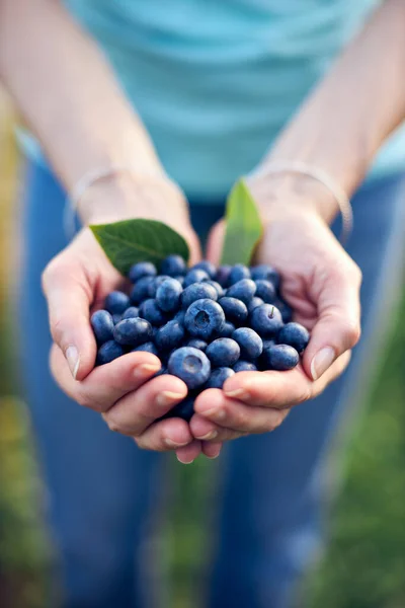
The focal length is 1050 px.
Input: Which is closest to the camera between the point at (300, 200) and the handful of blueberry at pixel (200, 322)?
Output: I'd say the handful of blueberry at pixel (200, 322).
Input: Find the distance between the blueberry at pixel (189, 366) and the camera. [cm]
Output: Approximately 41.6 centimetres.
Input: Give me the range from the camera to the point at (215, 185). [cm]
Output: That's 57.0 centimetres.
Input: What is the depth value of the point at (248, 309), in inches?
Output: 17.8 inches or so.
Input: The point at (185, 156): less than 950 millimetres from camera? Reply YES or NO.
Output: YES
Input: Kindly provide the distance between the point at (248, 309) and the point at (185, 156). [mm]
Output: It's about 145 millimetres.
